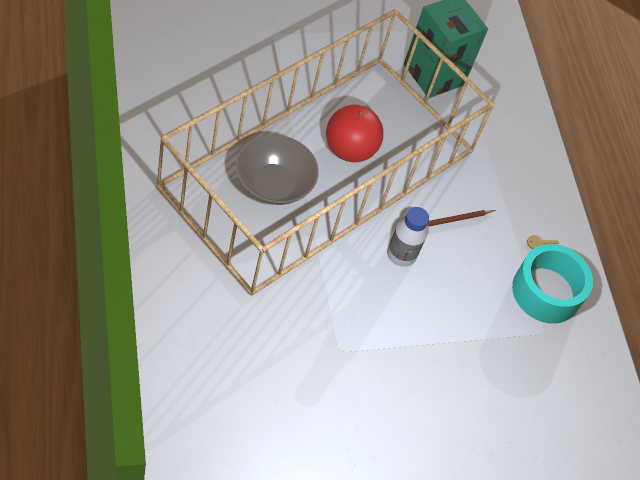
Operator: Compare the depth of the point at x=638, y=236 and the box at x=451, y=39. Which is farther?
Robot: Looks like the point at x=638, y=236.
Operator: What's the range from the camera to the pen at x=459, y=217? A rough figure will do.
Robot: 1.6 m.
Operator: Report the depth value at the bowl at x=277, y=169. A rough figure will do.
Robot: Around 1.6 m.
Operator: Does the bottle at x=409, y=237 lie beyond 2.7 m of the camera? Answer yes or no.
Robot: No
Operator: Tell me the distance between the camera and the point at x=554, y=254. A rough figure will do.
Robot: 1.6 m, roughly.
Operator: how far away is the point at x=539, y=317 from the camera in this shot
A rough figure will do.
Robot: Somewhere near 1.6 m.
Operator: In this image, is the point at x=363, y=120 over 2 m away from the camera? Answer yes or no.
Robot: No
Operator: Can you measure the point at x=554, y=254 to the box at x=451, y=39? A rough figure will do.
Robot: That's roughly 0.3 m.
